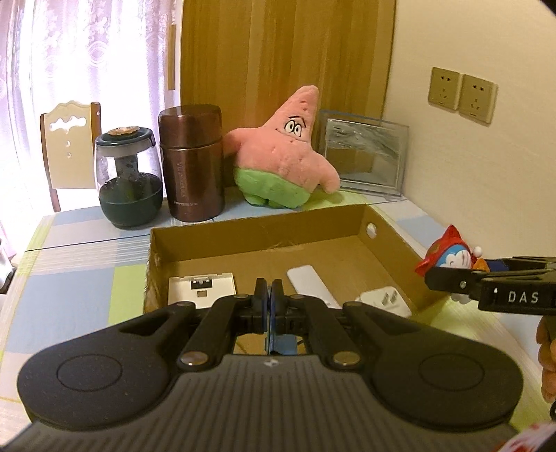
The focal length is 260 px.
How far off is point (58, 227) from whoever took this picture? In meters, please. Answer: Approximately 0.391 meters.
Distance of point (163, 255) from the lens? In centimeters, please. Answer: Point (163, 255) sits about 34.4 centimeters away.
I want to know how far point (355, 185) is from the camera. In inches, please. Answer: Maybe 22.9 inches.
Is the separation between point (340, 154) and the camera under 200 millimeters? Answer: no
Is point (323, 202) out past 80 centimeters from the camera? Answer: no
